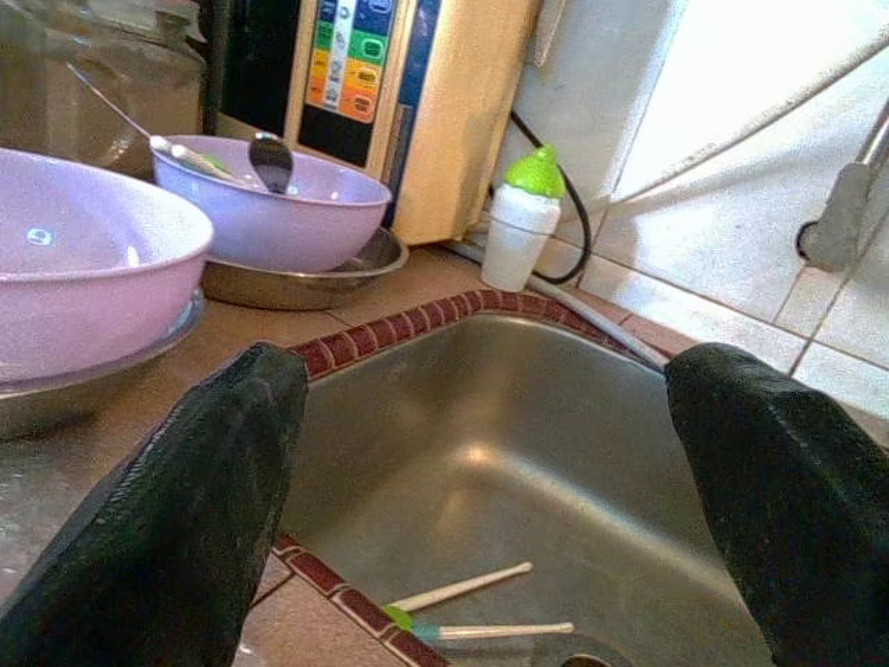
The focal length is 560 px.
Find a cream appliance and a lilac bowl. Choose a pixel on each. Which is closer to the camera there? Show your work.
Cream appliance: pixel (403, 84), depth ≈ 38.1 cm
Lilac bowl: pixel (310, 229), depth ≈ 30.0 cm
Depths: 30.0 < 38.1
Answer: lilac bowl
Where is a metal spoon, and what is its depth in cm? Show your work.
Location: (270, 156)
Edge pixels: (252, 163), (292, 163)
Apparent span = 292 - 252 = 40 px
Actual span ≈ 2.3 cm
Depth = focal length * actual span / apparent span = 560 * 2.3 / 40 = 32.2 cm
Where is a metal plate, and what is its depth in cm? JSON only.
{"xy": [245, 285], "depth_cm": 28.8}
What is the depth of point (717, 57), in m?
0.43
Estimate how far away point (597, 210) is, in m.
0.49
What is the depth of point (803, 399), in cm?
7.2
